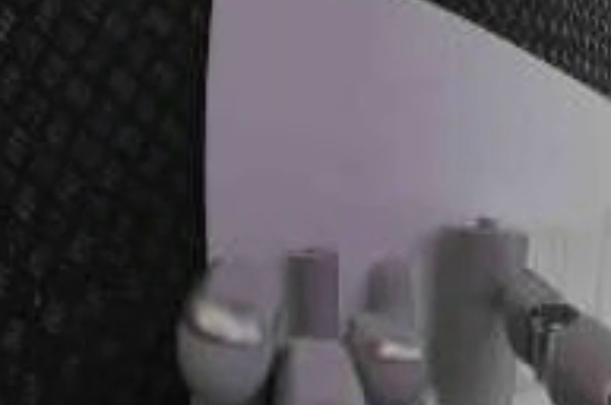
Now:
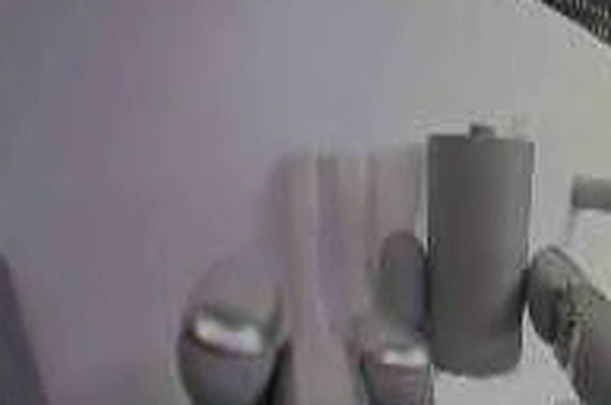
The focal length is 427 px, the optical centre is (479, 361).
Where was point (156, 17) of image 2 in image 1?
[412, 103]
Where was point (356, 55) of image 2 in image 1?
[518, 151]
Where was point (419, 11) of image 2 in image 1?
[555, 121]
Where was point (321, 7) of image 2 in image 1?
[502, 114]
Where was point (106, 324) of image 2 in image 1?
[359, 306]
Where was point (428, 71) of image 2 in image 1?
[557, 165]
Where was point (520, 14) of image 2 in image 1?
out of view
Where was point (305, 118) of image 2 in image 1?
[488, 191]
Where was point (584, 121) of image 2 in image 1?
out of view
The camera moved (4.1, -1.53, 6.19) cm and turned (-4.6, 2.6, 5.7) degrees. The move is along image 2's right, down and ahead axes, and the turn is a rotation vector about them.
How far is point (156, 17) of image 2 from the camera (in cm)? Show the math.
Same point in image 1: (412, 103)
Lens distortion: too large to triangulate
Estimated depth ~ 7.4 cm
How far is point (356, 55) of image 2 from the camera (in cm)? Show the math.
Same point in image 1: (518, 151)
Lens distortion: too large to triangulate
Estimated depth ~ 12.1 cm
